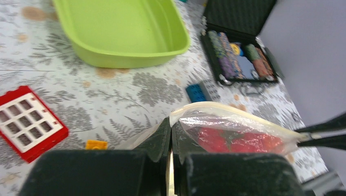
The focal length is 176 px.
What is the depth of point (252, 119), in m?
0.183
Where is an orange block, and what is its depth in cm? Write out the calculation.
Pixel: (95, 144)
Opposite edges: (86, 144), (107, 144)
Size in pixels = 107 − 86 = 21 px
Real size ≈ 3.4 cm
Distance from the camera = focal length × real size / size in pixels = 176 × 3.4 / 21 = 28.5 cm
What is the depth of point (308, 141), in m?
0.201
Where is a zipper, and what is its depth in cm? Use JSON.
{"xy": [228, 109], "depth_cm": 16.9}
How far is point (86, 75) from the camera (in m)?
0.352
